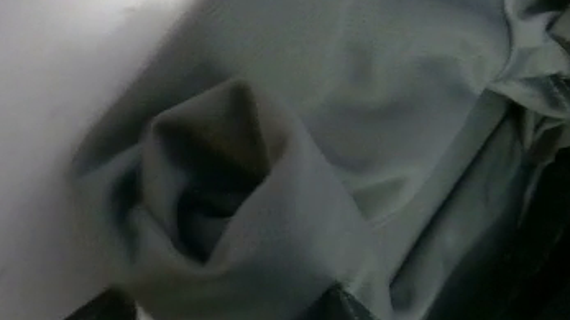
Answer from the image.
In the photo, the fabric located at 378,20 is found to the right of the gripper.
In the pointing direction, the distance still to close between the jaws and the fabric located at 378,20 is 6.1 centimetres.
